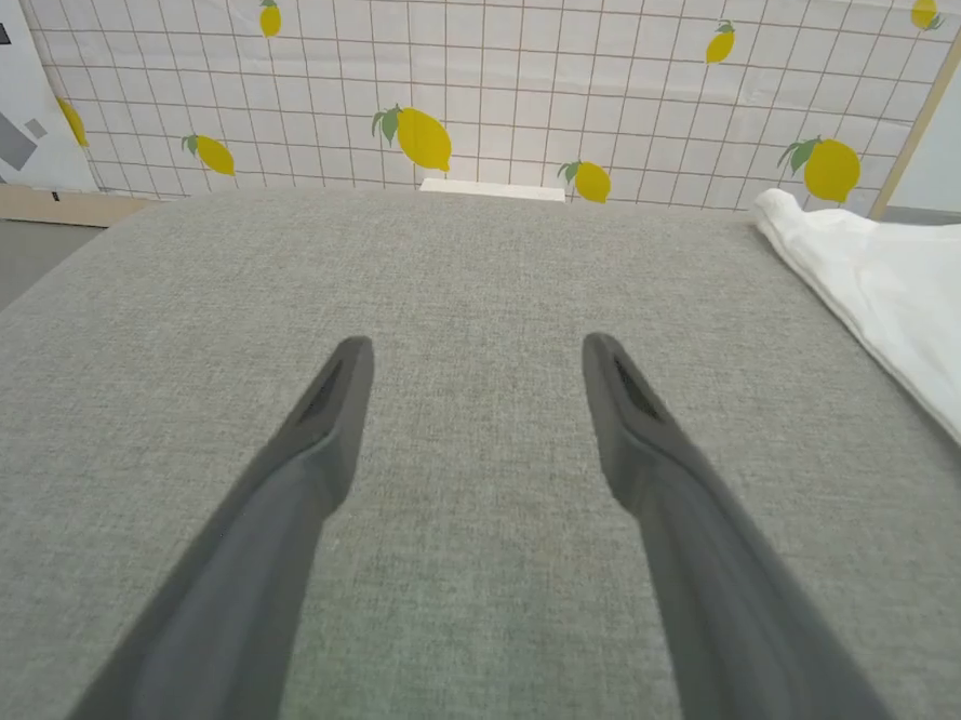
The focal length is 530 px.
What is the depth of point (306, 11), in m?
0.709
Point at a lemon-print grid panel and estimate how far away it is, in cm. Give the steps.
Location: (469, 64)
Opposite edges: (49, 78), (935, 78)
Size in the image = 935 - 49 = 886 px
Physical size ~ 126.3 cm
Depth = focal length * physical size / size in the image = 530 * 126.3 / 886 = 75.6 cm
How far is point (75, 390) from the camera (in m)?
0.197
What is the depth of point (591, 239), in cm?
28.0
